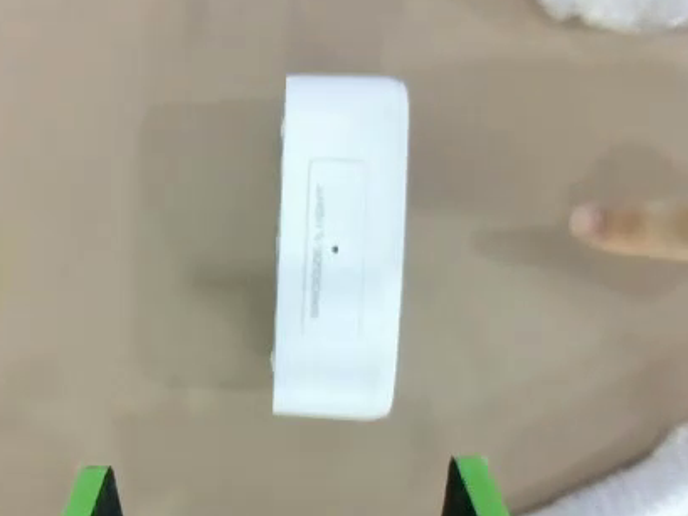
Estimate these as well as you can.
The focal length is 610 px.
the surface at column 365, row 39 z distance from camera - 0.30m
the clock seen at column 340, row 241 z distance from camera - 0.22m
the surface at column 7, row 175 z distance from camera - 0.27m
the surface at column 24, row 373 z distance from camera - 0.27m
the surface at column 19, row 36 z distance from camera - 0.27m
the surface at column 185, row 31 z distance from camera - 0.28m
